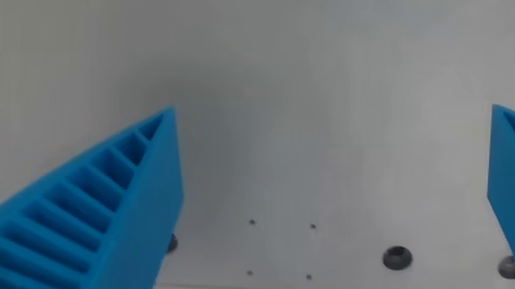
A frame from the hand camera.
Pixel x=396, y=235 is 0.0 inches above the tabletop.
